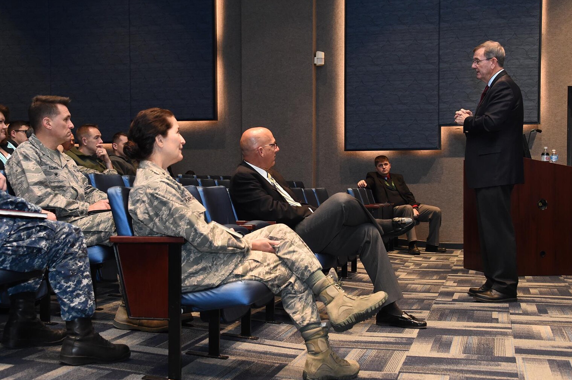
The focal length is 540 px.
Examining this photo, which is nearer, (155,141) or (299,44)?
(155,141)

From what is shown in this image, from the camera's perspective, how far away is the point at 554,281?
13.7ft

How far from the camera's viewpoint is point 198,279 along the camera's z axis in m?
1.92

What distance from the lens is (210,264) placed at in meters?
1.95

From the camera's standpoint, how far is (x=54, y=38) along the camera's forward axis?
305 inches

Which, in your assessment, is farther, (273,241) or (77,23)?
(77,23)

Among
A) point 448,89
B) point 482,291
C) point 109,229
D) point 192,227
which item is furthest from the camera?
point 448,89

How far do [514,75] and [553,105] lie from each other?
577 mm

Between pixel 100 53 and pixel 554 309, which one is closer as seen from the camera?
pixel 554 309

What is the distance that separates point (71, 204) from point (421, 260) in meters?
3.74

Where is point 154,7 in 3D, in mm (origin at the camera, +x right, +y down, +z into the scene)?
(-1798, -2498, 7426)

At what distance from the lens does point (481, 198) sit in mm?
3410

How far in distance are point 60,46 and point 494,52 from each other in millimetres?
6353

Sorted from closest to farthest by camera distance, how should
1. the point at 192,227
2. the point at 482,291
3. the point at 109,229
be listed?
the point at 192,227, the point at 109,229, the point at 482,291

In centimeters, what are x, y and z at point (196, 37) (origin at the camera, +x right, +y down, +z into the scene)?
(-119, -204, 726)

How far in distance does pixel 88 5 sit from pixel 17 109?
1.80m

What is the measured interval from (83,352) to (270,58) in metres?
5.45

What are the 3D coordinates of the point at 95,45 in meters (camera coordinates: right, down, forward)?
(-2.68, -2.03, 7.63)

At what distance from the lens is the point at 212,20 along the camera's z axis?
23.6ft

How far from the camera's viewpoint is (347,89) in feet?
22.8

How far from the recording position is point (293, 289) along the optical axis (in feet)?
6.33

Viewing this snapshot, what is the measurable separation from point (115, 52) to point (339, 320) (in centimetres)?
668

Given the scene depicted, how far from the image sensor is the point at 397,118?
678cm
